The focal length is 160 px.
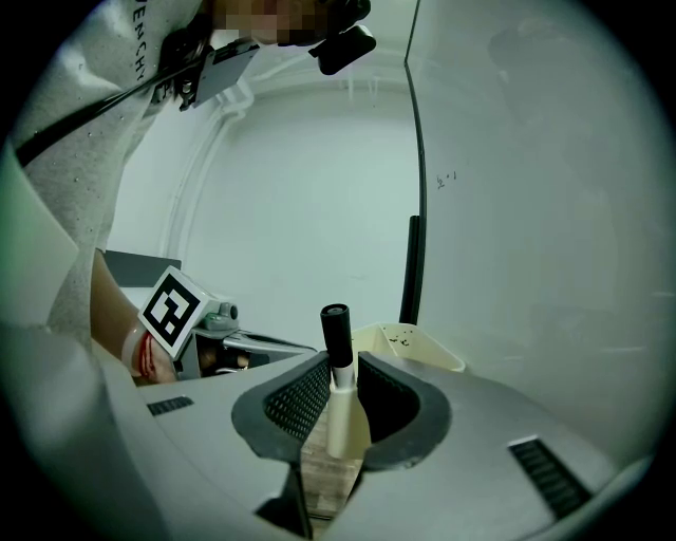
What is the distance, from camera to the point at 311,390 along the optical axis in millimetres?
79

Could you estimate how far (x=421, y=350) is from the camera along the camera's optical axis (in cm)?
17.0

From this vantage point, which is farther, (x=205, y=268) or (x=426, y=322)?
(x=205, y=268)

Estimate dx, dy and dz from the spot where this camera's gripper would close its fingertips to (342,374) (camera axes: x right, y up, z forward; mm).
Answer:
(10, -23, -2)

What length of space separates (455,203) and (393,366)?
168 millimetres

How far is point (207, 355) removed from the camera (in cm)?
12.7

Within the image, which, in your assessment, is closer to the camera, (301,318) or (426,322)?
(426,322)

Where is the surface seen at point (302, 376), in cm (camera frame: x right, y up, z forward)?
(-1.9, -5.6, 7.3)

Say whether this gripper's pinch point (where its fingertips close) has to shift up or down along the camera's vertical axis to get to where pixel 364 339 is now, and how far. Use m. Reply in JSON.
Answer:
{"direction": "down", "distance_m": 0.043}

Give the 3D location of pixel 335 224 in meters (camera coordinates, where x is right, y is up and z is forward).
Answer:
(-0.027, 0.381, 1.316)

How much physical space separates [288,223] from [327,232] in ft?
1.208

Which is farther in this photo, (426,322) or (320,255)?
(320,255)

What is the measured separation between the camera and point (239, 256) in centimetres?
139.0

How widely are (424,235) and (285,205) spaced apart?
4.622 feet

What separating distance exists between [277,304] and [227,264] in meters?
0.662

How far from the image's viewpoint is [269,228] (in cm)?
137.3

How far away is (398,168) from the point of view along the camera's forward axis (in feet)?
4.224

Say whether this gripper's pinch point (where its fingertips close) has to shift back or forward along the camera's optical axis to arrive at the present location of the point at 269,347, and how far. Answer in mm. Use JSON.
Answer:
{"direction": "forward", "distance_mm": 39}

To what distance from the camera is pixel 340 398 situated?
0.107 metres

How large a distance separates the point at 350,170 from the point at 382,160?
1.096ft

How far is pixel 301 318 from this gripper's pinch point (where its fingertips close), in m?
1.307

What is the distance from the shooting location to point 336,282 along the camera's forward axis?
129.9 cm

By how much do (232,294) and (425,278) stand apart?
64.99 inches

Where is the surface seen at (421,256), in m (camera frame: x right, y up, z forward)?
(0.120, 0.020, 0.215)

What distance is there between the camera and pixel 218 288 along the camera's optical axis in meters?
1.394
